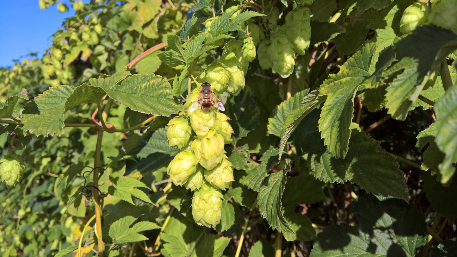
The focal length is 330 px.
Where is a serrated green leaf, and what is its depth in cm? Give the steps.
Pixel: (342, 99)
Opposite edges: (327, 150), (366, 44)
Span in pixels = sqrt((366 - 327)**2 + (150 - 44)**2) = 113 px
Physical span ~ 6.4 cm
Distance = focal length * physical span / span in pixels = 330 * 6.4 / 113 = 18.7 cm
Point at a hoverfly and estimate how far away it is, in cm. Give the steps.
Pixel: (206, 99)
Opposite edges: (192, 103), (219, 100)
Span in pixels = sqrt((219 - 192)**2 + (103 - 100)**2) = 27 px
Physical span ~ 1.5 cm
Distance = focal length * physical span / span in pixels = 330 * 1.5 / 27 = 18.3 cm
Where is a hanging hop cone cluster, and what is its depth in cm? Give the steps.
Pixel: (202, 159)
Opposite edges: (195, 89), (209, 226)
Span in pixels = sqrt((209 - 195)**2 + (226 - 89)**2) = 138 px
Physical span ~ 7.6 cm
Distance = focal length * physical span / span in pixels = 330 * 7.6 / 138 = 18.2 cm
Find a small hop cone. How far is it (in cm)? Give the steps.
Pixel: (298, 28)
Opposite edges: (297, 7), (299, 54)
Span in pixels = sqrt((299 - 297)**2 + (54 - 7)**2) = 47 px
Physical span ~ 3.1 cm
Distance = focal length * physical span / span in pixels = 330 * 3.1 / 47 = 21.8 cm
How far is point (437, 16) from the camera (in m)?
0.151
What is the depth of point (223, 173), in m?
0.186
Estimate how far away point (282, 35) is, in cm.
21.7
